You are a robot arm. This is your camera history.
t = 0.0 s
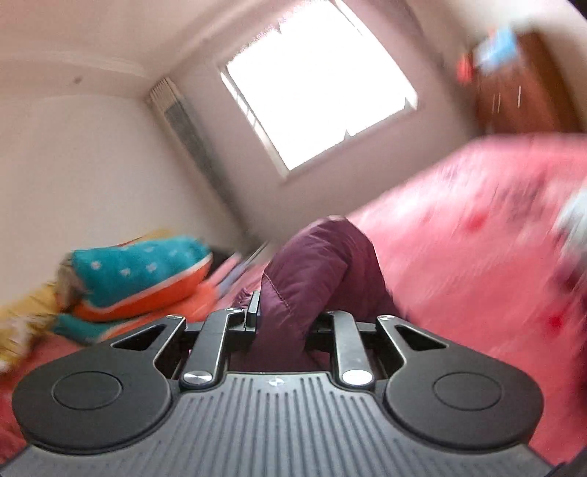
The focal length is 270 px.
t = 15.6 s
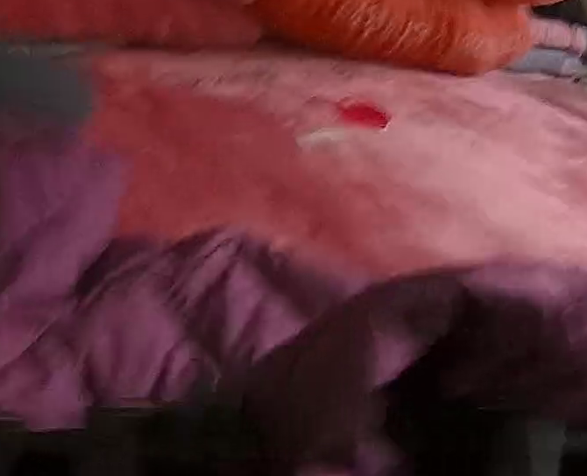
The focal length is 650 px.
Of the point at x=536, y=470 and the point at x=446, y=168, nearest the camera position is the point at x=536, y=470.
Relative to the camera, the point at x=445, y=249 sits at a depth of 1.6 feet.
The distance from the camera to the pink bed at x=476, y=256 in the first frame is 1.3 feet.
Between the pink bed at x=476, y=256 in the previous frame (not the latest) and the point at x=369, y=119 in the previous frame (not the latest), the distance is 6.1 feet.
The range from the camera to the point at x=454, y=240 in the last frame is 1.7 feet.
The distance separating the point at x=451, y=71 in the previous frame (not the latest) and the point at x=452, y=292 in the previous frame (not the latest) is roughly 6.9 feet.
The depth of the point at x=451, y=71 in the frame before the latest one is 5.1 feet.
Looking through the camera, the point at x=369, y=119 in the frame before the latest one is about 6.3 feet away.
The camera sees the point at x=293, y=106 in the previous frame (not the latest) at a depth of 6.6 feet.
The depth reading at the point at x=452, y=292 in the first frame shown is 1.2 feet.
